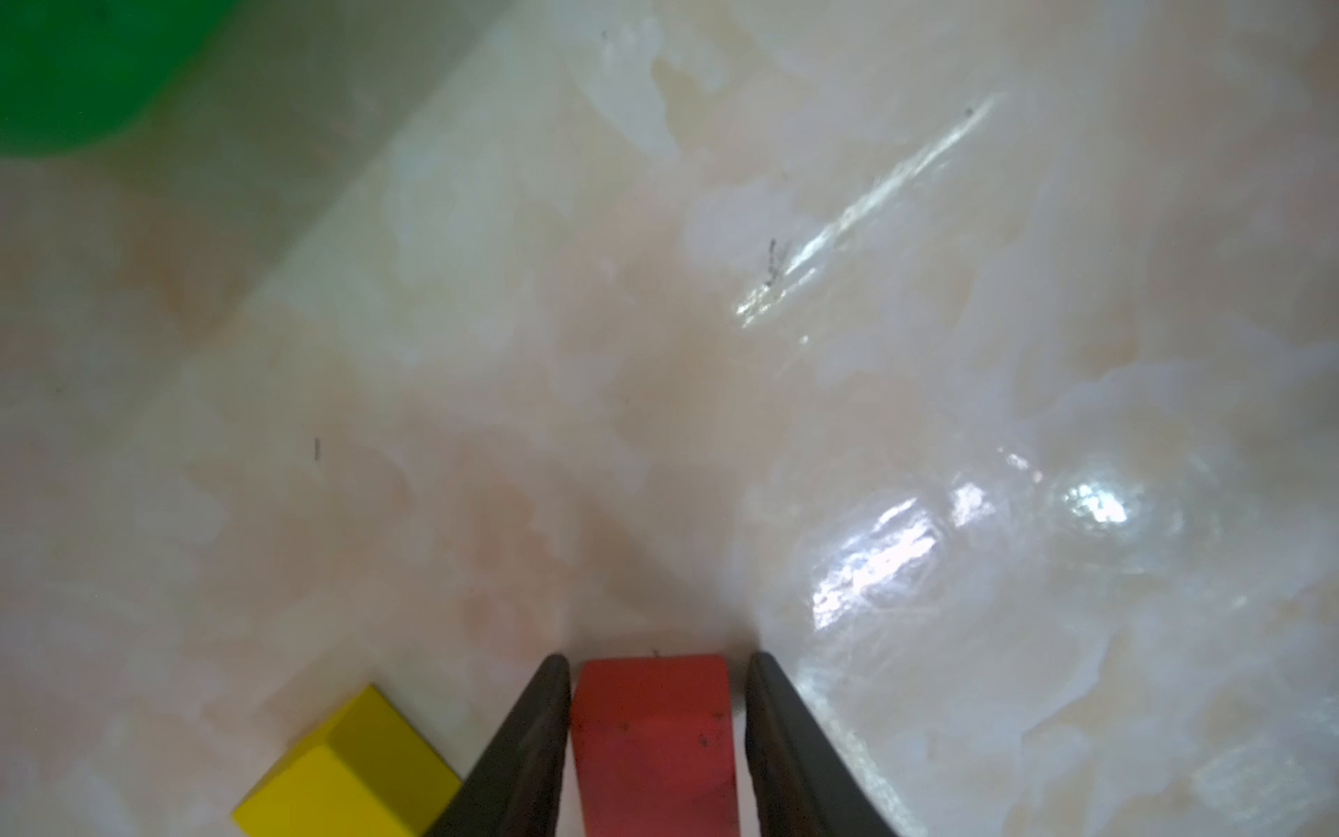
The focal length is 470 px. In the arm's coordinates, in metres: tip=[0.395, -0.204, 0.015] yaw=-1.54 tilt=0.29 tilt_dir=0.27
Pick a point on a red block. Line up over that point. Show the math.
Red block: at (653, 742)
Going straight down, the gripper lands at: (661, 674)
Error right in the picture ~ -0.001 m
Error up in the picture ~ -0.003 m
Picture right, in the arm's axes = (cos(yaw), sin(yaw)) = (cos(-1.54), sin(-1.54)) = (0.031, -1.000)
Picture up, in the arm's axes = (-sin(yaw), cos(yaw)) = (1.000, 0.031)
Move = error right * picture right + error up * picture up = -0.001 * (0.031, -1.000) + (-0.003) * (1.000, 0.031) = (-0.003, 0.001) m
Goal = tip + move = (0.395, -0.204) + (-0.003, 0.001) = (0.392, -0.203) m
Length of the move = sqrt((-0.003)**2 + 0.001**2) = 0.003 m
Lined up already (within 0.02 m)? 0.003 < 0.02, so yes
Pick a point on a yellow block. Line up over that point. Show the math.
Yellow block: at (360, 780)
Going straight down, the gripper lands at: (661, 674)
Error right in the picture ~ -0.057 m
Error up in the picture ~ -0.015 m
Picture right, in the arm's axes = (cos(yaw), sin(yaw)) = (cos(-1.54), sin(-1.54)) = (0.031, -1.000)
Picture up, in the arm's axes = (-sin(yaw), cos(yaw)) = (1.000, 0.031)
Move = error right * picture right + error up * picture up = -0.057 * (0.031, -1.000) + (-0.015) * (1.000, 0.031) = (-0.017, 0.057) m
Goal = tip + move = (0.395, -0.204) + (-0.017, 0.057) = (0.378, -0.147) m
Length of the move = sqrt((-0.017)**2 + 0.057**2) = 0.059 m
Lined up already (within 0.02 m)? 0.059 >= 0.02, so no
